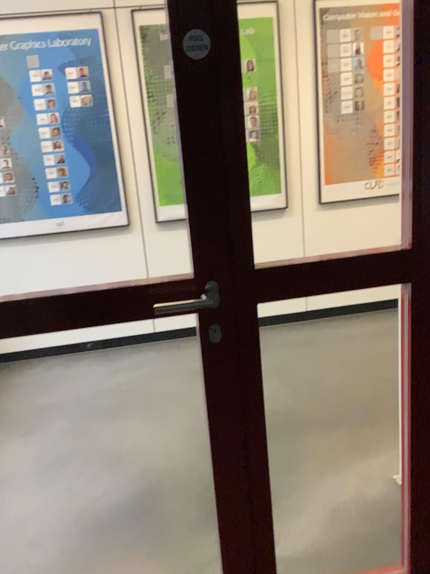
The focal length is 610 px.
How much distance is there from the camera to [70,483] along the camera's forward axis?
2.64 meters

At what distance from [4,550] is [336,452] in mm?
1434

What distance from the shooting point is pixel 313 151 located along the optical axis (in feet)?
13.7

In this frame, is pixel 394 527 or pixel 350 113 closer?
pixel 394 527

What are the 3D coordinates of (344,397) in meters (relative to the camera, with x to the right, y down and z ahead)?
(0.70, 0.59, 3.27)

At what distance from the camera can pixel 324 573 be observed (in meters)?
1.97

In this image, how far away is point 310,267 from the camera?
1.52 meters

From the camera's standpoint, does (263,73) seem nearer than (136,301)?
No

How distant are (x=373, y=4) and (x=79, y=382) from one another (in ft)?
10.1

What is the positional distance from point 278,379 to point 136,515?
1409 millimetres

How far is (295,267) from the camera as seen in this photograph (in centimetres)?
152

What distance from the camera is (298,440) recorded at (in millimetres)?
2854

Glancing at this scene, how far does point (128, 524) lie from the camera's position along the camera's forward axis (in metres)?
2.33

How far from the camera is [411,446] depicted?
1.70m

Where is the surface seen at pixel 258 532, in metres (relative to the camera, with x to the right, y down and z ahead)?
(0.12, 0.68, 1.66)

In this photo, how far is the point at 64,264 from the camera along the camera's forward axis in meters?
4.03

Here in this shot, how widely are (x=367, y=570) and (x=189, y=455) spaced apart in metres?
1.07

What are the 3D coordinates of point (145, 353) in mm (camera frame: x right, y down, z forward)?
(-475, 459, 4168)

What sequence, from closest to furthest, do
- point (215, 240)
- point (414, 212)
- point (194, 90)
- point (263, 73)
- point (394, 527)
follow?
point (194, 90) → point (215, 240) → point (414, 212) → point (394, 527) → point (263, 73)

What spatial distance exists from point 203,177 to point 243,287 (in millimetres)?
287

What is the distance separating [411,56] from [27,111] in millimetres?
2899

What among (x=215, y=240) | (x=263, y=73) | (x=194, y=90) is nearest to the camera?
(x=194, y=90)

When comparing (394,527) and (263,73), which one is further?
(263,73)
